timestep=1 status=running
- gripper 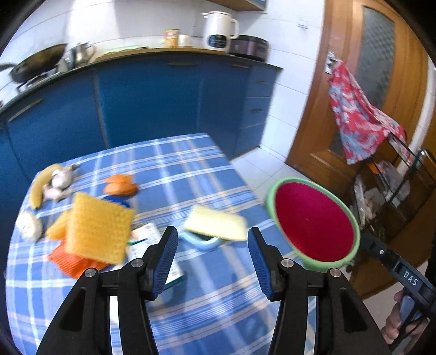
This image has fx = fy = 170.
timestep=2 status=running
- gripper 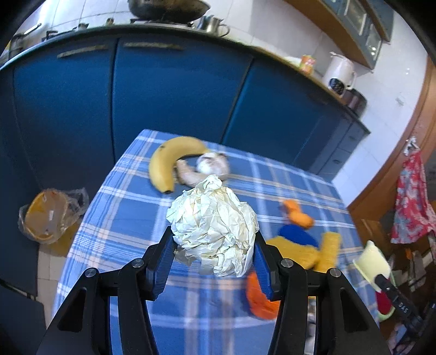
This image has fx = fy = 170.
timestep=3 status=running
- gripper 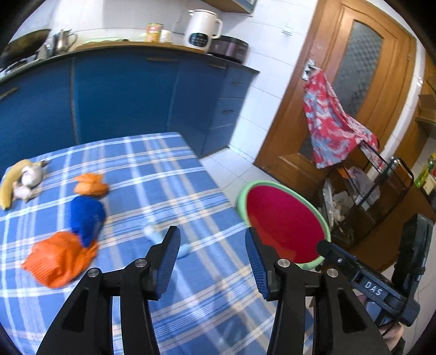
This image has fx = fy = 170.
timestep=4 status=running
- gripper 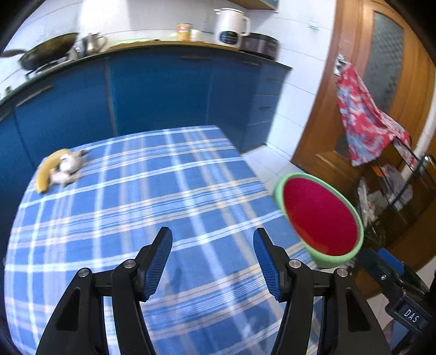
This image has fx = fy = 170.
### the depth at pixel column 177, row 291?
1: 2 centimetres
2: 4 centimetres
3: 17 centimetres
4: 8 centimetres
3

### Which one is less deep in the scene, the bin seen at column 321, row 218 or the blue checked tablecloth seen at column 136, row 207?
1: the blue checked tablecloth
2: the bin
1

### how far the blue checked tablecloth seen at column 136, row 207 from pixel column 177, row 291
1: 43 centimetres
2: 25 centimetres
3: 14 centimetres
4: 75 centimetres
3

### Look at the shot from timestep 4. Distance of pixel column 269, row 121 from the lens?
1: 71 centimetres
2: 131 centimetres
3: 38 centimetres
2

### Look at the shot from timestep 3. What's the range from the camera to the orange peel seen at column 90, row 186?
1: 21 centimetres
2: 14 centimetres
1

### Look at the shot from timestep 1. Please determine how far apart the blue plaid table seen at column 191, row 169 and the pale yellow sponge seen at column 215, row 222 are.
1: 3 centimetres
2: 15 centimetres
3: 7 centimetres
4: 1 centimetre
2

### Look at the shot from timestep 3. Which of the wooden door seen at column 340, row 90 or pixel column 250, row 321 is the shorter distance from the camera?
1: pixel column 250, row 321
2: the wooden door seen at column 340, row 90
1

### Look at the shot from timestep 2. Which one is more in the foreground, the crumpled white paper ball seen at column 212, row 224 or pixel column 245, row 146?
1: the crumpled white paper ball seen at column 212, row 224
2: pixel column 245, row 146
1

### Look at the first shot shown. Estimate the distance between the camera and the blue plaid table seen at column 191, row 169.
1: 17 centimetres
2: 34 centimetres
2

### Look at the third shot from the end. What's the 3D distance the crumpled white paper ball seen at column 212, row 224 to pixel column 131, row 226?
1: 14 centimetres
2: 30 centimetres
1

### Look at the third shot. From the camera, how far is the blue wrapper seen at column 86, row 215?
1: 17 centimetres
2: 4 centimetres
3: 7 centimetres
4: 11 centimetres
1

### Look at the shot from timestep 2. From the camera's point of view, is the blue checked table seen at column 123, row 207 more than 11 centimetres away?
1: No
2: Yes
2

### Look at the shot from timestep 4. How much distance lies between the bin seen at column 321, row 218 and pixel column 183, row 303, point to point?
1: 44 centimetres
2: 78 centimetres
1

